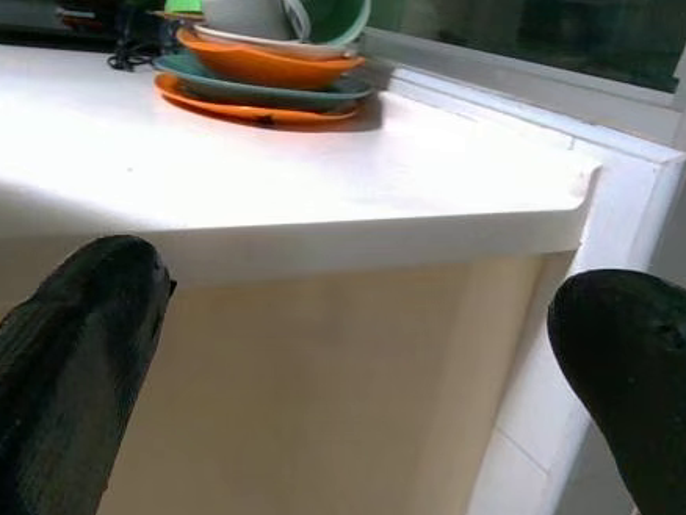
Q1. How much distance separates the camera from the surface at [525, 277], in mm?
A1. I'd say 505 mm.

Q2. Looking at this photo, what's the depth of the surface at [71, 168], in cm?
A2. Roughly 40.1 cm.

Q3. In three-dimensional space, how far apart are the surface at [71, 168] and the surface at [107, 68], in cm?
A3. Around 43.4 cm.

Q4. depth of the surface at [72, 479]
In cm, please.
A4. Roughly 6.9 cm from the viewpoint.

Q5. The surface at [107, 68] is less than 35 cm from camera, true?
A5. no

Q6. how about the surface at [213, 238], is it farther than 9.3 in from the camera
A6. yes

